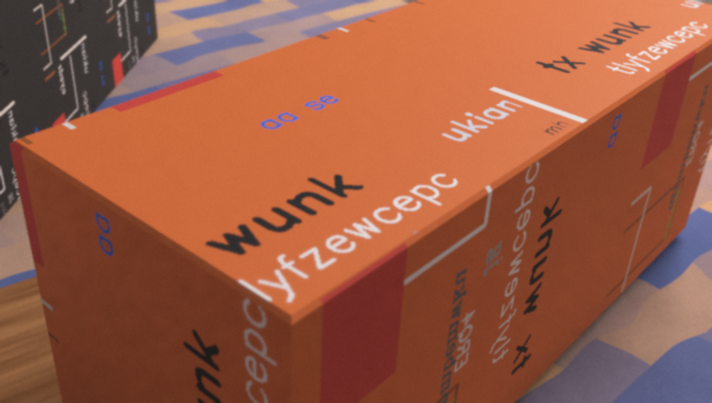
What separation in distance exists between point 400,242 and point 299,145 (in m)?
0.035

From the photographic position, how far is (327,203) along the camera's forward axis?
13.3 centimetres

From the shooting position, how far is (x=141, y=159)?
143 millimetres

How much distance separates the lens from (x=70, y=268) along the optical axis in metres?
0.150

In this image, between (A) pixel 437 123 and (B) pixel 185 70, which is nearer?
(A) pixel 437 123

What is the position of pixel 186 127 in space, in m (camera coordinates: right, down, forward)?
(-0.032, -0.014, 0.154)

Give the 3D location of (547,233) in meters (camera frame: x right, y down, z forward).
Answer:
(0.040, 0.007, 0.170)

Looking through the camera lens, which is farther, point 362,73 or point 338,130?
point 362,73

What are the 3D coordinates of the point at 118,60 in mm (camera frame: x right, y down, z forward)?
(-103, -61, 348)

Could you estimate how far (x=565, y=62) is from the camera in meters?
0.191

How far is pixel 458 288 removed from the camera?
146mm

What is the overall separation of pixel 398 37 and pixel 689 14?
0.088 m

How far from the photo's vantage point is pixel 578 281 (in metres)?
0.199

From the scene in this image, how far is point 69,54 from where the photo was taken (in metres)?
0.298

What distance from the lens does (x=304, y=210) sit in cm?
13.1

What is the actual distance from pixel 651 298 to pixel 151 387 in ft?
0.512

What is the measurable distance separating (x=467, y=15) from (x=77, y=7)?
0.525 feet

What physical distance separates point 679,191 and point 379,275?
15.6 centimetres

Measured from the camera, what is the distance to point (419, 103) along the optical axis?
168 mm

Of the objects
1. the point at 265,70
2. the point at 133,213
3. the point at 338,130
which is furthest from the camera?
the point at 265,70

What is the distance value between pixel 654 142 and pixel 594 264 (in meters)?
0.035

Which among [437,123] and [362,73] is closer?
[437,123]

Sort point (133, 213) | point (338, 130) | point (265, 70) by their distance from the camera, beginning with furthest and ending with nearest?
point (265, 70) > point (338, 130) > point (133, 213)
